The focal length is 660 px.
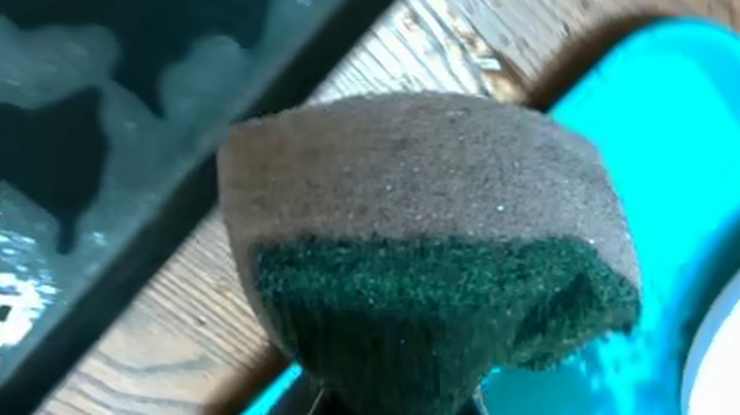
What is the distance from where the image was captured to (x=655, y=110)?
0.881 feet

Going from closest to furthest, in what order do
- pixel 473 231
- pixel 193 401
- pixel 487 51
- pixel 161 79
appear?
pixel 473 231 < pixel 161 79 < pixel 487 51 < pixel 193 401

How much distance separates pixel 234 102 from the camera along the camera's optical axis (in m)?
0.225

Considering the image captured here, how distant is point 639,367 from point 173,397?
0.687ft

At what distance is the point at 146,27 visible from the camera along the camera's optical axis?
0.211m

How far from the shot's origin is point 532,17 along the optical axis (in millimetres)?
246

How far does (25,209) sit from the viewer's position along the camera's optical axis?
0.728 ft

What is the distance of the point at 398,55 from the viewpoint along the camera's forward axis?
0.238 metres

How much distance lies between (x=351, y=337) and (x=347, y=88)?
0.172 m

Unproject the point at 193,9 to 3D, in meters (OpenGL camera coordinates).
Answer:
(-0.057, 0.065, -0.213)

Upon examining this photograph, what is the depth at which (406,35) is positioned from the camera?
0.236 meters

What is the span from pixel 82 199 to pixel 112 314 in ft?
0.135

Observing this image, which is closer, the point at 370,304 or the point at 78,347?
the point at 370,304

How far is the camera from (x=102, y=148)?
0.221 m

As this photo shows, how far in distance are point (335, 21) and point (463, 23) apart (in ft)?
0.164

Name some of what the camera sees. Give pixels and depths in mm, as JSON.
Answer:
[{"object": "black tray", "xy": [47, 94], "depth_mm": 211}, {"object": "turquoise tray", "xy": [696, 94], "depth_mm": 270}]

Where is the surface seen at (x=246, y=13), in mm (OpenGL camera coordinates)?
(-41, 65, -216)

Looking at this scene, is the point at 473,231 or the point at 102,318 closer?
the point at 473,231
